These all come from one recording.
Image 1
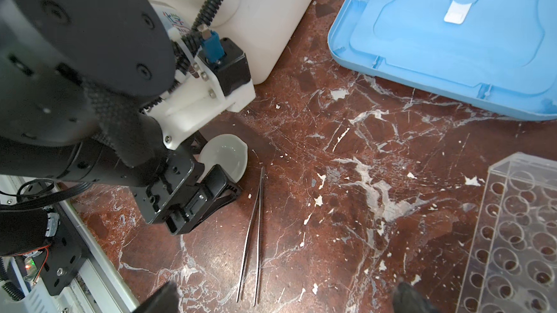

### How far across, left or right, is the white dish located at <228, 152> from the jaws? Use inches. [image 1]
2.5in left.

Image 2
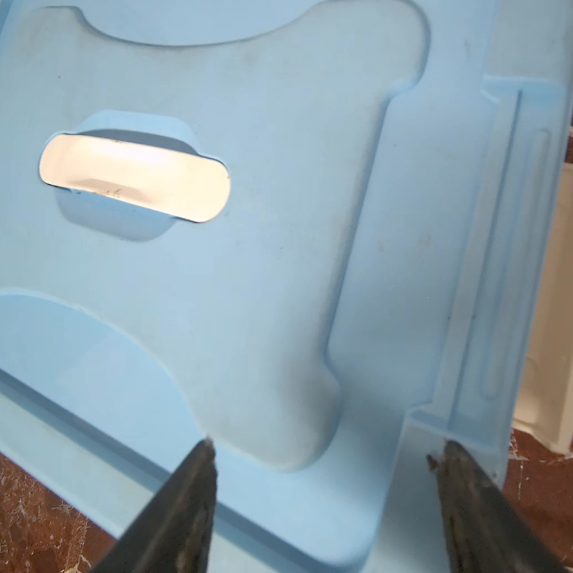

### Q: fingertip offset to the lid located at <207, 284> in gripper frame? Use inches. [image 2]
1.7in left, then 0.4in up, then 2.4in forward.

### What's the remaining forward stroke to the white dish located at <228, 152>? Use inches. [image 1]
Around 7.2in.

